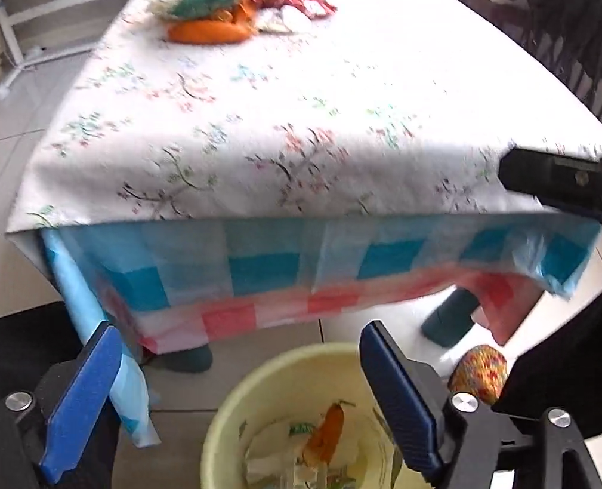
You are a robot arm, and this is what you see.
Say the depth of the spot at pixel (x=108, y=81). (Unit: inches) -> 9.5 in.
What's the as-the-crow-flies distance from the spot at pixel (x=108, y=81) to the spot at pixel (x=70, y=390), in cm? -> 25.6 cm.
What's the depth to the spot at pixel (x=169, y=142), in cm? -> 19.6 cm.
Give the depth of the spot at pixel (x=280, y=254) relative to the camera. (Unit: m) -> 0.280 m.
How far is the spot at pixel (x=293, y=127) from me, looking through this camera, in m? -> 0.208 m.
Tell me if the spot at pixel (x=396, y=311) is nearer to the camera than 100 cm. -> Yes.
